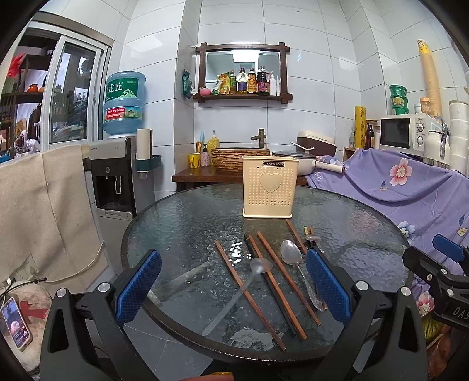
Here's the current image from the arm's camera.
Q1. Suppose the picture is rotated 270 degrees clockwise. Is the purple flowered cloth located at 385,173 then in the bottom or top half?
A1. top

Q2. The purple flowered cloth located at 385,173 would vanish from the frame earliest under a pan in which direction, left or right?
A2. left

